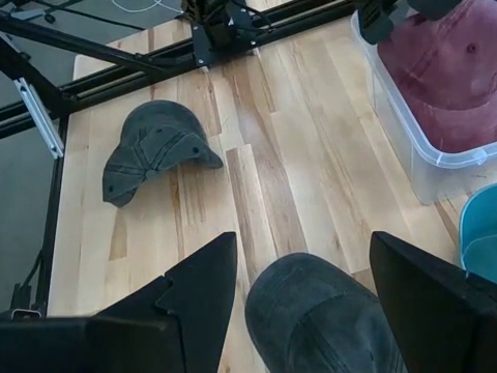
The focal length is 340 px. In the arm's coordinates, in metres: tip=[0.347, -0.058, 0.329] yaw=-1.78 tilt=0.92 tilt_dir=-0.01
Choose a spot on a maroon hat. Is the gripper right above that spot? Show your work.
Maroon hat: pixel (451, 57)
Spot straight below the gripper: (355, 336)
Offset right in the picture ≈ 0.130 m
Offset up in the picture ≈ 0.249 m
Picture right, in the arm's axes = (cos(yaw), sin(yaw)) = (cos(-1.78), sin(-1.78)) = (-0.208, -0.978)
Picture up, in the arm's axes = (-sin(yaw), cos(yaw)) = (0.978, -0.208)
Move = offset right × picture right + offset up × picture up = 0.130 × (-0.208, -0.978) + 0.249 × (0.978, -0.208) = (0.216, -0.179) m
New position = tip + move = (0.347, -0.058) + (0.216, -0.179) = (0.563, -0.237) m
Length of the move = √(0.216² + (-0.179)²) = 0.281 m
Lined up (within 0.02 m)? 0.281 ≥ 0.02, so no
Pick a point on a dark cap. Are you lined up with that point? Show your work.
Dark cap: pixel (162, 139)
Spot straight below the gripper: (355, 336)
Offset right in the picture ≈ -0.243 m
Offset up in the picture ≈ 0.264 m
Picture right, in the arm's axes = (cos(yaw), sin(yaw)) = (cos(-1.78), sin(-1.78)) = (-0.208, -0.978)
Picture up, in the arm's axes = (-sin(yaw), cos(yaw)) = (0.978, -0.208)
Move = offset right × picture right + offset up × picture up = -0.243 × (-0.208, -0.978) + 0.264 × (0.978, -0.208) = (0.309, 0.183) m
New position = tip + move = (0.347, -0.058) + (0.309, 0.183) = (0.656, 0.125) m
Length of the move = √(0.309² + 0.183²) = 0.359 m
Lined up (within 0.02 m)? 0.359 ≥ 0.02, so no
